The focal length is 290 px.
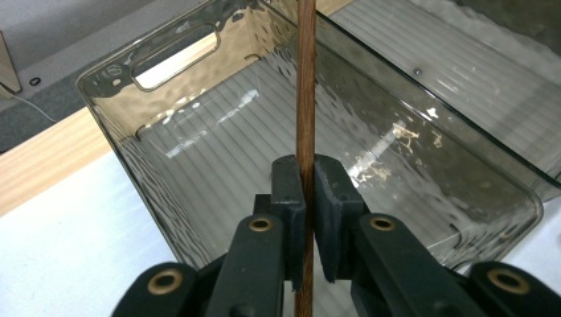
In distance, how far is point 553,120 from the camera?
0.769 feet

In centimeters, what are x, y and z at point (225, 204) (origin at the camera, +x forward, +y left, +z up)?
(23.2, 4.4, -3.7)

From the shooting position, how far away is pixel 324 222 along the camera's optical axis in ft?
0.266

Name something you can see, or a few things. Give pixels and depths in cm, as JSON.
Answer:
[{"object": "brown chopstick", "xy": [304, 85], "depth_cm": 9.4}]

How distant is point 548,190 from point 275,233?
0.150 metres

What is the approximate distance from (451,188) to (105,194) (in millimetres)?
272

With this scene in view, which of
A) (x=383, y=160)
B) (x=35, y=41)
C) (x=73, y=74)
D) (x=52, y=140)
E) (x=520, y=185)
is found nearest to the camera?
(x=520, y=185)

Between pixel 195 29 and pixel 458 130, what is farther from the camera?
pixel 195 29

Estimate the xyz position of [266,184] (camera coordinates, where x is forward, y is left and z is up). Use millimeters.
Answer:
(235, 11, -21)

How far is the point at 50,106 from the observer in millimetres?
1167

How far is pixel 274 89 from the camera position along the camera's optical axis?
0.280 meters

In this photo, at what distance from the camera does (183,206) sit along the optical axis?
0.771ft

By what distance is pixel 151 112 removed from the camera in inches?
10.73

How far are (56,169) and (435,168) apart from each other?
0.342m

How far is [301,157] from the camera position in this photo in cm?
9.6

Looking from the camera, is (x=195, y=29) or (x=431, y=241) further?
(x=195, y=29)

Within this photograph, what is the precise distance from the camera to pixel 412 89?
17.3cm

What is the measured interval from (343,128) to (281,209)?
188mm
